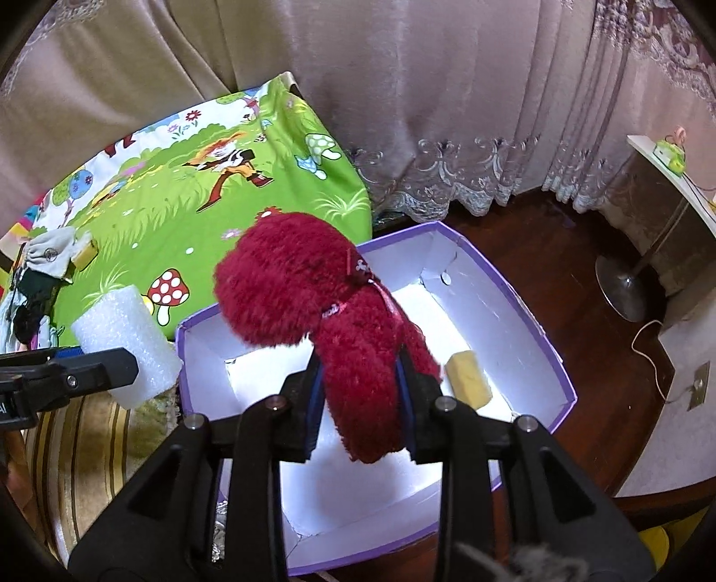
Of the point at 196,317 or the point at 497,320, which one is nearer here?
the point at 196,317

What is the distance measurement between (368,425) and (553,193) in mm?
1804

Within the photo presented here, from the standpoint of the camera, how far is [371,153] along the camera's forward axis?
2.420ft

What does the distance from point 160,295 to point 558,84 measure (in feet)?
4.499

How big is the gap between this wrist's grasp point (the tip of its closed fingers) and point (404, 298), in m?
0.242

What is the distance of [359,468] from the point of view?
9.47 inches

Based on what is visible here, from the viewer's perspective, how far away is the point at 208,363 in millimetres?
245

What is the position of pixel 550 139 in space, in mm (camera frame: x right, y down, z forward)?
(886, -654, 948)

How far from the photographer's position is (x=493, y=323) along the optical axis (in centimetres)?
27.1

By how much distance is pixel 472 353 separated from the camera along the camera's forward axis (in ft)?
0.878

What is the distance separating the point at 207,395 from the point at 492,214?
51.87 inches

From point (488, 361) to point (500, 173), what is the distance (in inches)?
34.07

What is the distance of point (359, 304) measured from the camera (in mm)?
104

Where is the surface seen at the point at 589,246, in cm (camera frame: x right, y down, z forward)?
(120.8, -17.5, 108.9)

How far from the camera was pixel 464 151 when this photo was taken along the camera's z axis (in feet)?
2.617

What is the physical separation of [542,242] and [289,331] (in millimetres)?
1358

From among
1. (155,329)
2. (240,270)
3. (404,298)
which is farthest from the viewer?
(404,298)

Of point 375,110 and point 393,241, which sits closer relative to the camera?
point 393,241

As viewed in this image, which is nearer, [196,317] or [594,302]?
[196,317]

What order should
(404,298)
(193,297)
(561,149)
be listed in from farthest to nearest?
1. (561,149)
2. (404,298)
3. (193,297)

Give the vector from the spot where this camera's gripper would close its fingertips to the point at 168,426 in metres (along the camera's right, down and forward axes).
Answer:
(-0.144, 0.073, 0.017)

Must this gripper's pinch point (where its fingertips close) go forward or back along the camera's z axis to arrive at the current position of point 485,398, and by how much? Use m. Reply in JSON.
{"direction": "forward", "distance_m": 0.112}

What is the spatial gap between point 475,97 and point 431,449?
85.1 cm

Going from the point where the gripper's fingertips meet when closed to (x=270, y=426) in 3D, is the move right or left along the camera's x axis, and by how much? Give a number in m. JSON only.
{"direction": "left", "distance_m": 0.026}

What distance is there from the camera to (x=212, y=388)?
0.230 m

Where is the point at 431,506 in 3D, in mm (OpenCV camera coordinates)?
(62, 201, 177)

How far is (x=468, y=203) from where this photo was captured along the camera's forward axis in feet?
3.383
